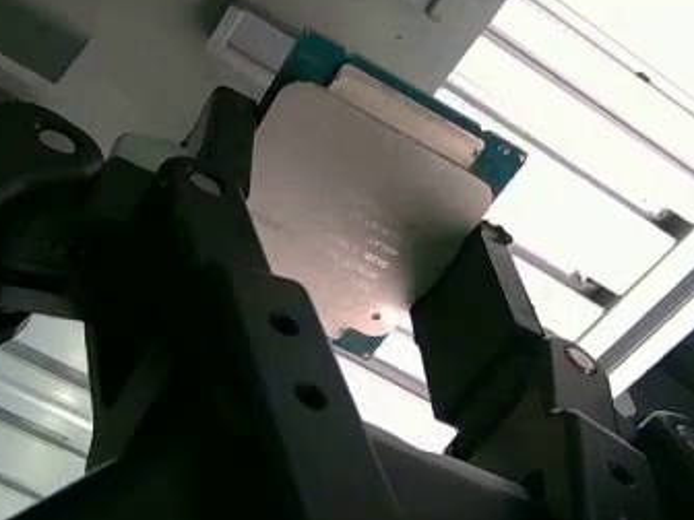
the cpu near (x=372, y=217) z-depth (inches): 5.6
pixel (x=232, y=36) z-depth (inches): 10.1
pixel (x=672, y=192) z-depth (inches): 12.3
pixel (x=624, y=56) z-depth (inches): 11.1
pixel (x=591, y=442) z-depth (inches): 3.9
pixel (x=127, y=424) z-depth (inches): 3.7
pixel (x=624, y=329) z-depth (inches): 13.5
